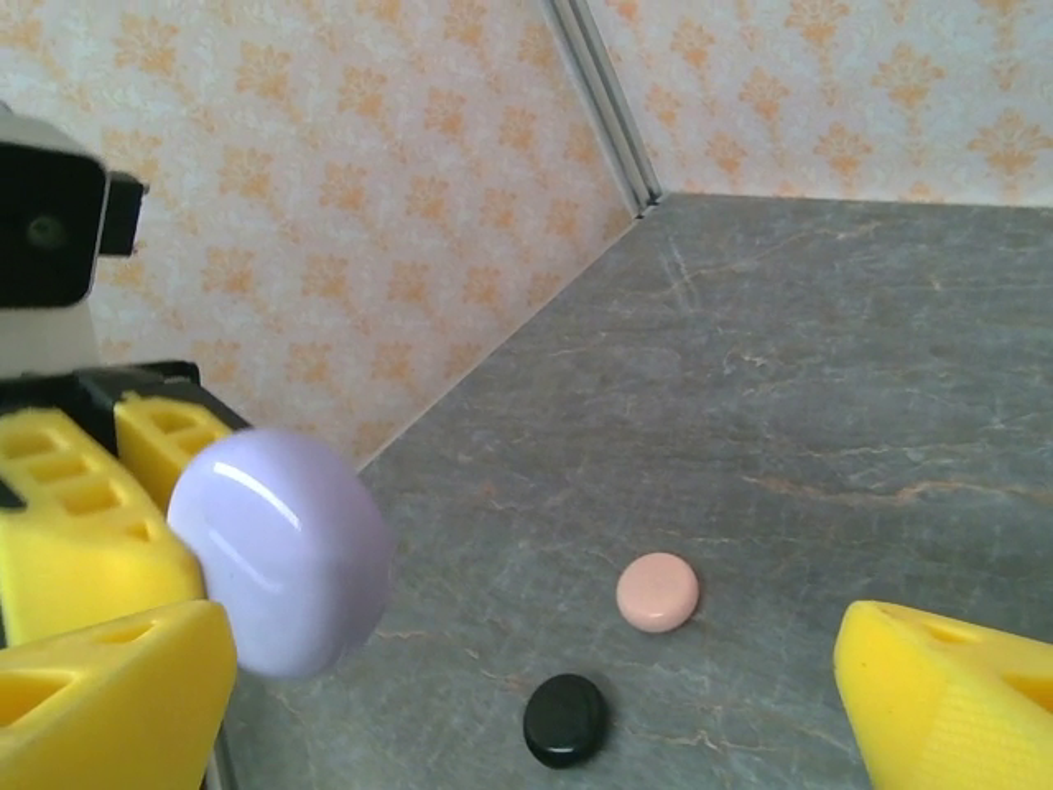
With the pink puck as the goal, is the required motion of the lilac earbud to the left or to the right in the image?
right
Is the lilac earbud less than 2 cm wide?
No
Looking at the gripper camera image, is the pink puck wider than 3 cm?
Yes
Does the pink puck have to move farther from or closer to the camera to get to the lilac earbud?
closer
